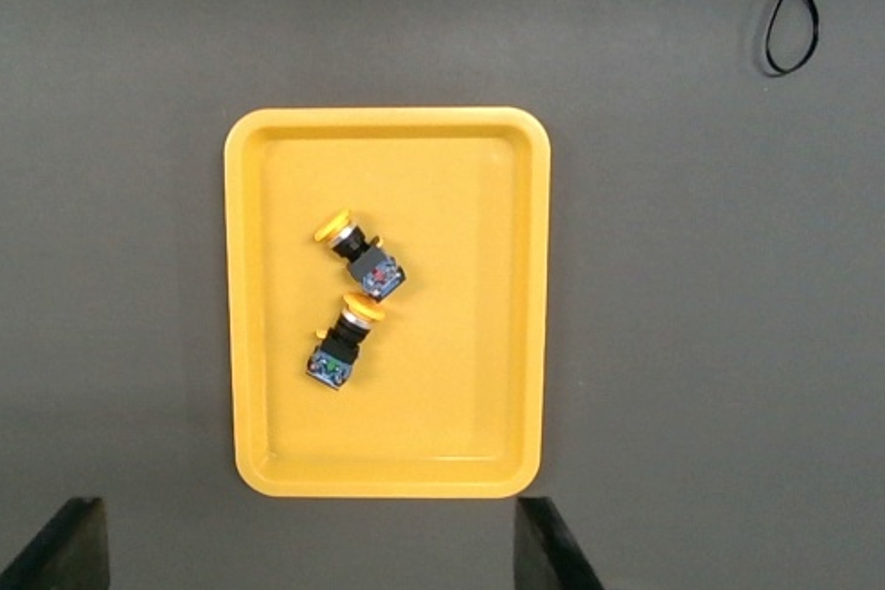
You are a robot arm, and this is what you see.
How far is it from the yellow tray seen at (464, 382) over to the yellow buttons seen at (339, 346)? Roughly is fine. Reply in plain English.

It comes to 0.12 metres.

How broad is the yellow tray seen at (464, 382)? Roughly is fine. Reply in plain English.

Around 0.27 metres across.

